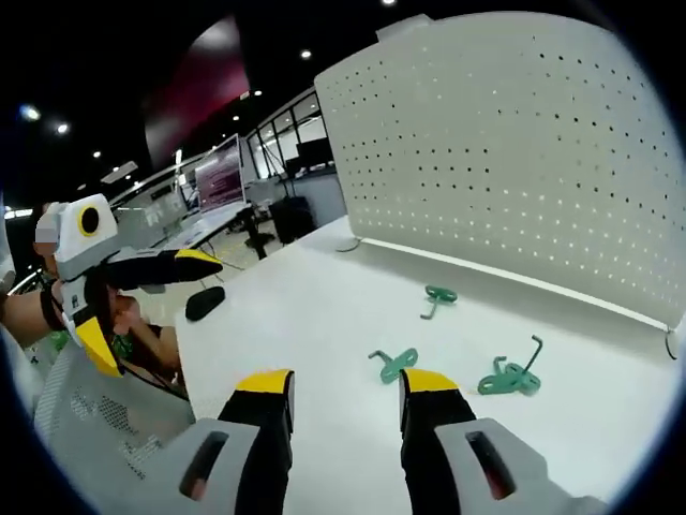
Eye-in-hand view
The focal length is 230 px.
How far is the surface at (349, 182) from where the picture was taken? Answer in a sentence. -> The distance between the camera and the surface at (349, 182) comes out to 16.9 inches.
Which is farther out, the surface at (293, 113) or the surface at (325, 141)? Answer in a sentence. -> Of the two, the surface at (293, 113) and the surface at (325, 141), the farther is the surface at (293, 113).
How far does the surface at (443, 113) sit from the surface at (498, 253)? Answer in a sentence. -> The surface at (498, 253) and the surface at (443, 113) are 8.3 inches apart.
